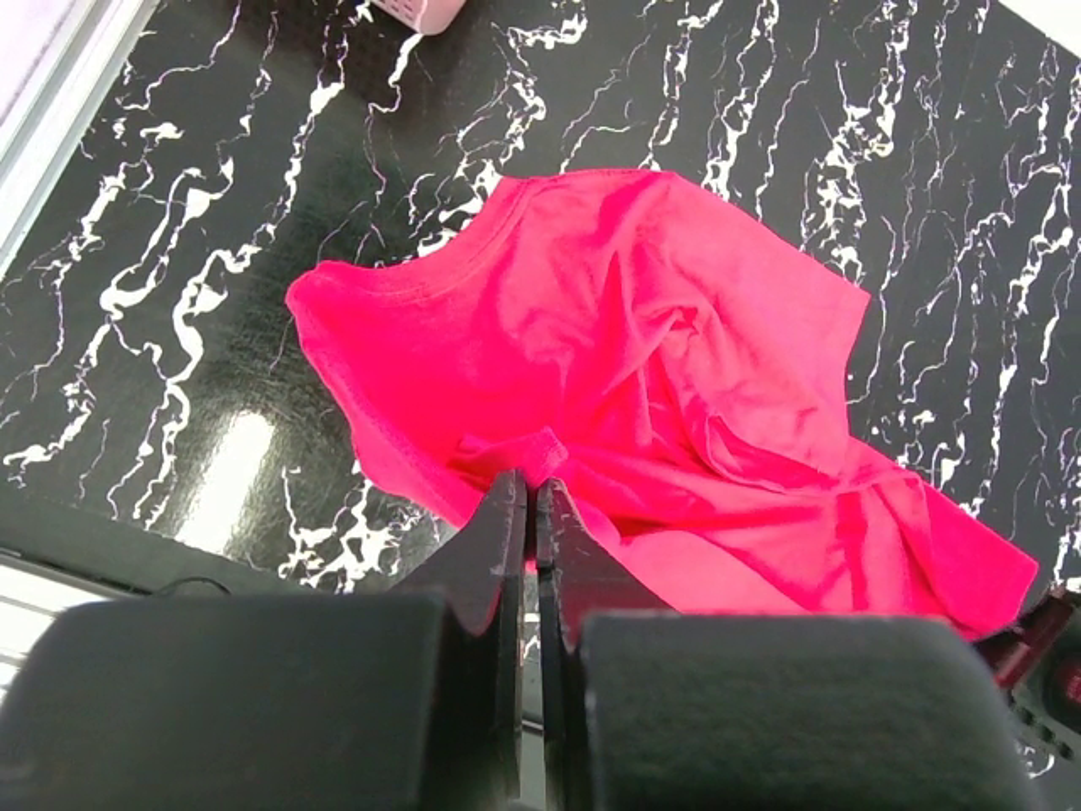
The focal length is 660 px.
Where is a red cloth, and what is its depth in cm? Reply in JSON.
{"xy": [617, 338], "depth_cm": 44.9}
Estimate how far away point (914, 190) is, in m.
0.568
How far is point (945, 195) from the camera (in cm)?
57.7
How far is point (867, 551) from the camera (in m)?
0.494
